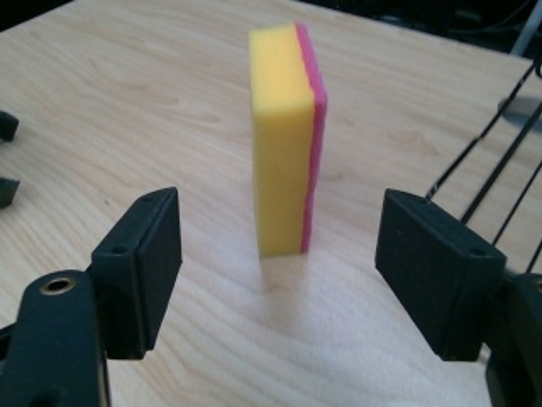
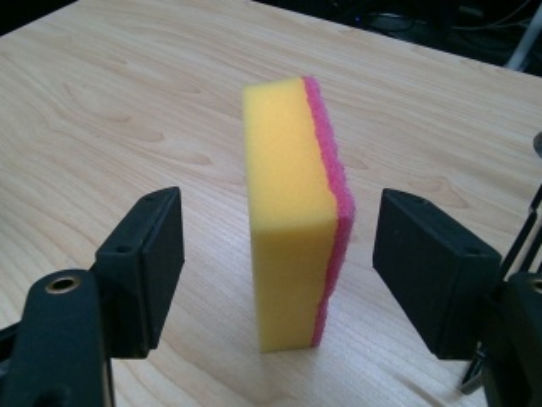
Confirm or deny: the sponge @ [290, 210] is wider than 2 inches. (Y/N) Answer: N.
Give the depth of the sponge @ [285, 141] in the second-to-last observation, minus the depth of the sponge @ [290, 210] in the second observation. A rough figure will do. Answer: 2 inches.
